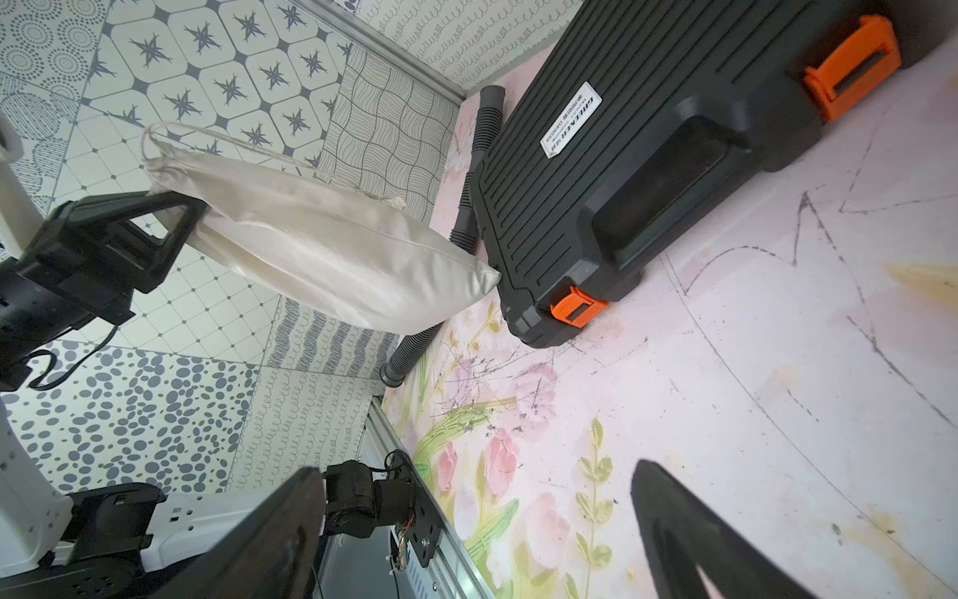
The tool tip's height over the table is 24.1 centimetres.
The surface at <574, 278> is 7.3 centimetres above the table.
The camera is 30.5 centimetres above the table.
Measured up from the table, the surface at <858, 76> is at 4.3 centimetres.
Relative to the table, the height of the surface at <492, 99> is 4.0 centimetres.
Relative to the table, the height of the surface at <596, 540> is 0.0 centimetres.
